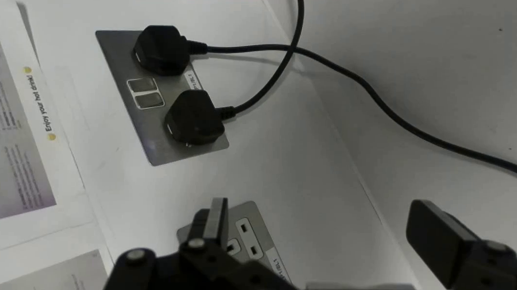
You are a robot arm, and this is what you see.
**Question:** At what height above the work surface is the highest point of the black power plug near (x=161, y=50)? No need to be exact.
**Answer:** Approx. 22 cm.

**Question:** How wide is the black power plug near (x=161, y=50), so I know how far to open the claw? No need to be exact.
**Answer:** Approx. 5 cm.

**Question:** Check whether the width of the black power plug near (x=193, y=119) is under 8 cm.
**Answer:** Yes.

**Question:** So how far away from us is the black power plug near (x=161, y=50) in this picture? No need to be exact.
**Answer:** Approx. 32 cm.

